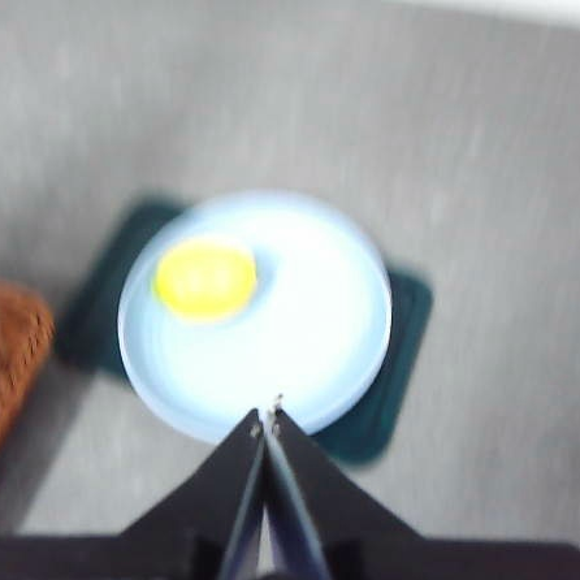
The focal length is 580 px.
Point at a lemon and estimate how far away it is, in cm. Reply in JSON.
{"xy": [207, 278], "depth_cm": 41.1}
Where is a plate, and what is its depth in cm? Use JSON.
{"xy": [321, 327], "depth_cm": 43.8}
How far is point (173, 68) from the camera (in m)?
0.608
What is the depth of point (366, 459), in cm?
39.4
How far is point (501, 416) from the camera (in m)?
0.407
